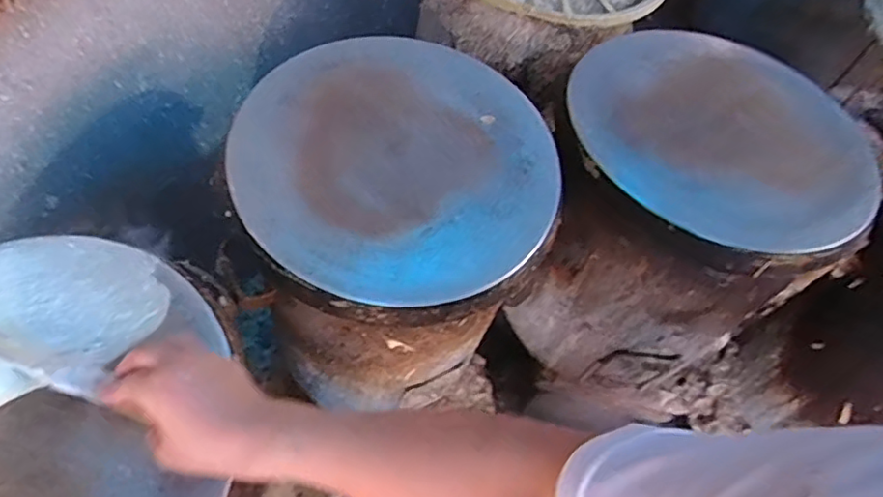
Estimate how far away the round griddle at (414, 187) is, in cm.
67.1
